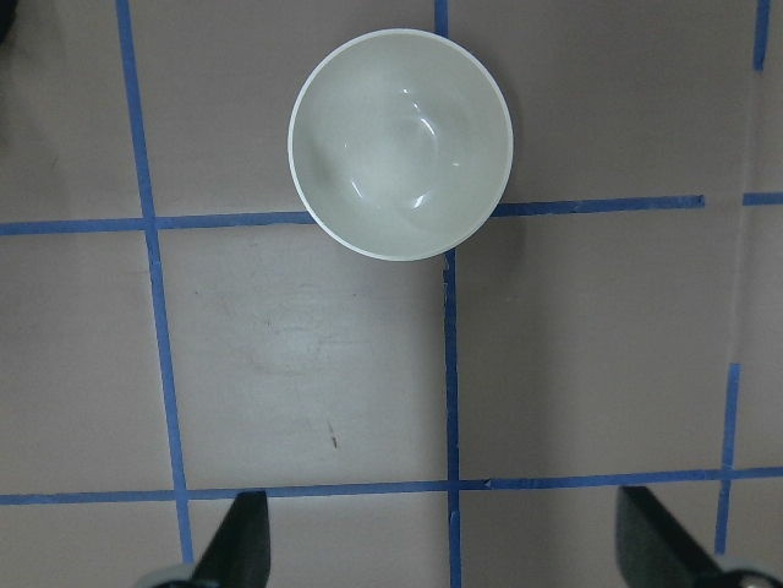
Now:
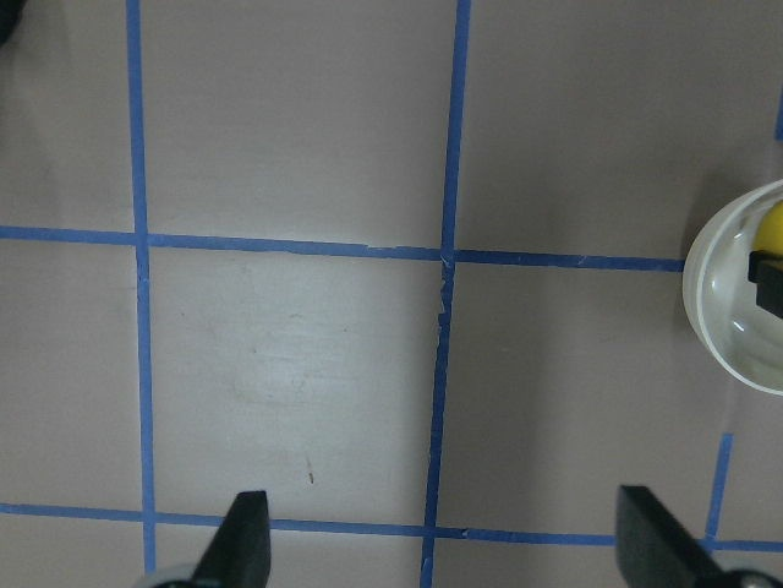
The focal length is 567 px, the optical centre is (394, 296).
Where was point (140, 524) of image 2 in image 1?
[172, 503]
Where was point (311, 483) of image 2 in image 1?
[334, 447]
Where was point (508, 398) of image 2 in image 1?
[518, 347]
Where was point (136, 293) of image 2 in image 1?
[149, 276]
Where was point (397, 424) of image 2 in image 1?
[412, 382]
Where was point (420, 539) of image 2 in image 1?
[444, 493]
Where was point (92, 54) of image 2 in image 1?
[87, 47]
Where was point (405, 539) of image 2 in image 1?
[430, 495]
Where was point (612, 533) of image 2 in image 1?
[631, 471]
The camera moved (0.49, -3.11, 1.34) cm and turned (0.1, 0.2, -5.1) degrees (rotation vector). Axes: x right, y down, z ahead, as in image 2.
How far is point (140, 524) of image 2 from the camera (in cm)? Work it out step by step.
Match in image 1: (172, 503)
Lens distortion: small
Without the rotation = (172, 503) rotated by (-0.1, -0.2, 5.1) degrees = (152, 484)
Parallax in y = 484 - 524 = -40 px
Pixels from centre = 484 - 296 = 188 px
Depth = (focal length * move down - pixels from centre * move ahead) / parallax = (567 * (-3.11) - 188 * 1.34) / (-40) = (-1763.37 - 251.92) / (-40) = -2015.29 / (-40) = 50.4 cm
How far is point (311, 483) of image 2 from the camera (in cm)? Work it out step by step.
Match in image 1: (334, 447)
Lens distortion: small
Without the rotation = (334, 447) rotated by (-0.1, -0.2, 5.1) degrees = (319, 442)
Parallax in y = 442 - 483 = -41 px
Pixels from centre = 442 - 296 = 146 px
Depth = (focal length * move down - pixels from centre * move ahead) / parallax = (567 * (-3.11) - 146 * 1.34) / (-41) = (-1763.37 - 195.64) / (-41) = -1959.01 / (-41) = 47.8 cm
